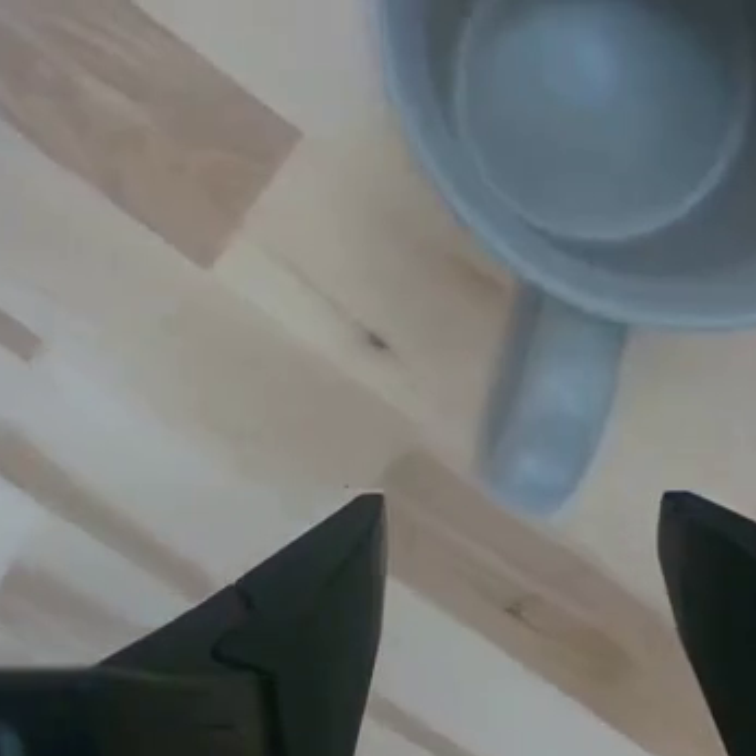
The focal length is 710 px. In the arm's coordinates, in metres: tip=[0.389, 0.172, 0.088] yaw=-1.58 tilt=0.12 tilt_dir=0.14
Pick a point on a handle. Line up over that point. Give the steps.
Handle: at (563, 356)
Going straight down, the gripper lands at: (518, 488)
Error right in the image ≈ 0.006 m
Error up in the image ≈ 0.023 m
Image right, in the arm's axes = (cos(yaw), sin(yaw)) = (cos(-1.58), sin(-1.58)) = (-0.009, -1.000)
Image up, in the arm's axes = (-sin(yaw), cos(yaw)) = (1.000, -0.009)
Move = error right × image right + error up × image up = 0.006 × (-0.009, -1.000) + 0.023 × (1.000, -0.009) = (0.023, -0.006) m
New position = tip + move = (0.389, 0.172) + (0.023, -0.006) = (0.412, 0.166) m
Distance to move = √(0.023² + (-0.006)²) = 0.024 m
Lined up already (within 0.02 m)? 0.024 ≥ 0.02, so no
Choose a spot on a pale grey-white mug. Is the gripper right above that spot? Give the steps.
Pale grey-white mug: at (706, 160)
Going straight down, the gripper lands at: (518, 488)
Error right in the image ≈ 0.055 m
Error up in the image ≈ 0.061 m
Image right, in the arm's axes = (cos(yaw), sin(yaw)) = (cos(-1.58), sin(-1.58)) = (-0.009, -1.000)
Image up, in the arm's axes = (-sin(yaw), cos(yaw)) = (1.000, -0.009)
Move = error right × image right + error up × image up = 0.055 × (-0.009, -1.000) + 0.061 × (1.000, -0.009) = (0.061, -0.056) m
New position = tip + move = (0.389, 0.172) + (0.061, -0.056) = (0.450, 0.116) m
Distance to move = √(0.061² + (-0.056)²) = 0.083 m
Lined up (within 0.02 m)? 0.083 ≥ 0.02, so no
